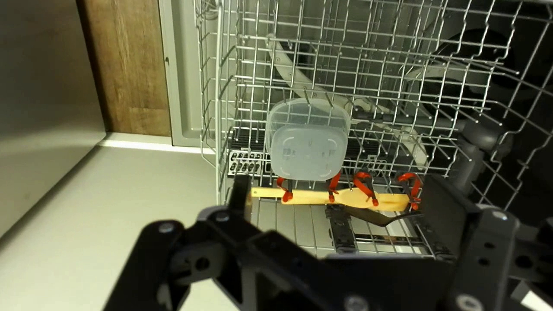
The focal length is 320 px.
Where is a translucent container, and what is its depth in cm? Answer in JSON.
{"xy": [308, 125], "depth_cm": 55.8}
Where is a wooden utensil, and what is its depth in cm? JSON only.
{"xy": [352, 198], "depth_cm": 71.5}
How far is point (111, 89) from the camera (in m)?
1.211
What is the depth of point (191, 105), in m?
1.085
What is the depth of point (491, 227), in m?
0.110
